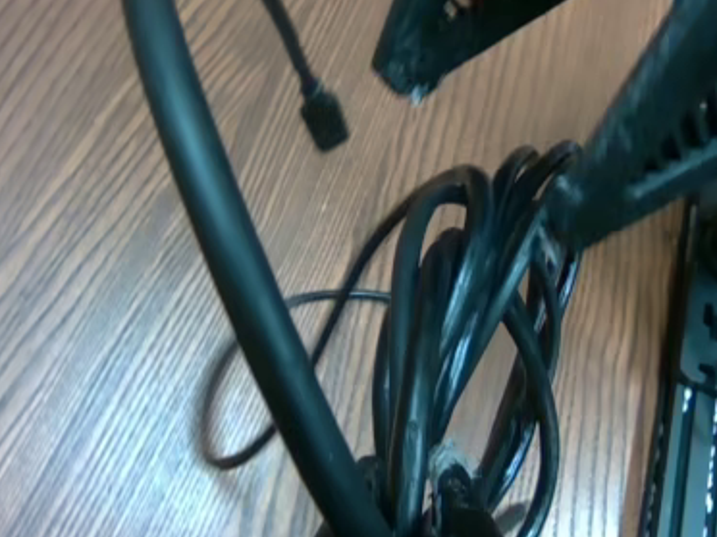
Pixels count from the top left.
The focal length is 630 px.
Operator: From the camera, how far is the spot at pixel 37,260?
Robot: 34.5 cm
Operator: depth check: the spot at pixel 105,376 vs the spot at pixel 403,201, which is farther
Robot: the spot at pixel 403,201
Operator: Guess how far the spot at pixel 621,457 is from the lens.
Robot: 34.1 cm
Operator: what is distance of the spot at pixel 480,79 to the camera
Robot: 43.4 cm
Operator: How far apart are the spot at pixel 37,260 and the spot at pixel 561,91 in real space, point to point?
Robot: 35.1 cm
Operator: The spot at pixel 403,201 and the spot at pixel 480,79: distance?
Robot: 11.8 cm
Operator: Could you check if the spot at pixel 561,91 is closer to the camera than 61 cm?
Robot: yes
